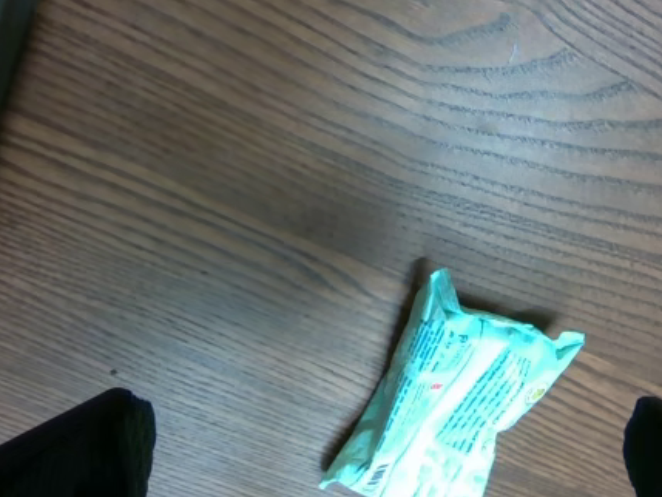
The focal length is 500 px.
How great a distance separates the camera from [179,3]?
201mm

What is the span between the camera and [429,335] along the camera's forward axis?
20.5 cm

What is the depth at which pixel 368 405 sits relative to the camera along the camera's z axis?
0.815 feet

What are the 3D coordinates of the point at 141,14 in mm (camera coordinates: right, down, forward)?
(-74, -92, 203)

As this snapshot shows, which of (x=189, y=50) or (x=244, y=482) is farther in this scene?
(x=244, y=482)

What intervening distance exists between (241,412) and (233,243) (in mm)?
86

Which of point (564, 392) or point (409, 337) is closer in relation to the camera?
point (409, 337)

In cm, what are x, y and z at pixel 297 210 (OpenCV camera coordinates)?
(-1.4, -1.7, 22.3)

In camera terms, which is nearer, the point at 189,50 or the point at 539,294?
the point at 189,50

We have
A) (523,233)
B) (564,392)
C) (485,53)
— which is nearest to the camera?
(485,53)

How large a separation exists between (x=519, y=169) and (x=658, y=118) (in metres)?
0.066

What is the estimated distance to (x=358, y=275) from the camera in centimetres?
23.0

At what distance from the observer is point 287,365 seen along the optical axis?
0.244 meters

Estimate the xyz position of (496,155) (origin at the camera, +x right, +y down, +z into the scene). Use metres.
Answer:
(0.073, -0.041, 0.213)

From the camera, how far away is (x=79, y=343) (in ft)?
0.800

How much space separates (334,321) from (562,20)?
0.164m

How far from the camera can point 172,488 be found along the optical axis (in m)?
0.266

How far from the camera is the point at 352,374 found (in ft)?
0.802

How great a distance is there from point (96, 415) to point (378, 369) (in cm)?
17.1

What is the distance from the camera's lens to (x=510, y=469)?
0.258 m

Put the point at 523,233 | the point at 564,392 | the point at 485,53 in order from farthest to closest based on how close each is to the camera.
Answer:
the point at 564,392
the point at 523,233
the point at 485,53

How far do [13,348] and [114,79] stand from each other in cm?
13.2

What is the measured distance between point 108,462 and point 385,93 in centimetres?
16.6
